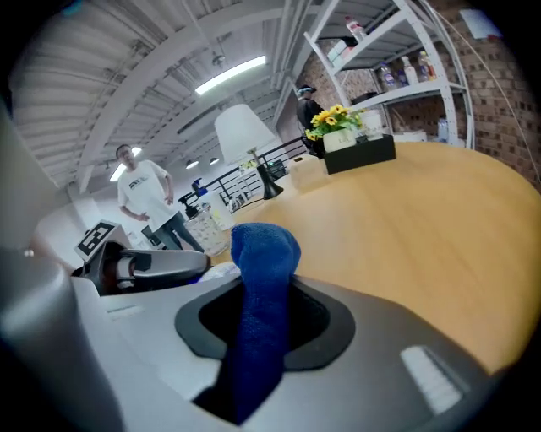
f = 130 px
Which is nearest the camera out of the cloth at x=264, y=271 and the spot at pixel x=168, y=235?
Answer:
The cloth at x=264, y=271 is closer.
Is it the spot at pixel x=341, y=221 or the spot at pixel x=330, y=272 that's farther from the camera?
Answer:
The spot at pixel x=341, y=221 is the farther one.
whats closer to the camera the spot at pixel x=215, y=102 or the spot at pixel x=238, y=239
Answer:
Looks like the spot at pixel x=238, y=239.
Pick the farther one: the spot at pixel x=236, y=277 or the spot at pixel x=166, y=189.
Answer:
The more distant is the spot at pixel x=166, y=189.
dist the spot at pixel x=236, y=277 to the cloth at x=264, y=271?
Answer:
About 2.6cm.
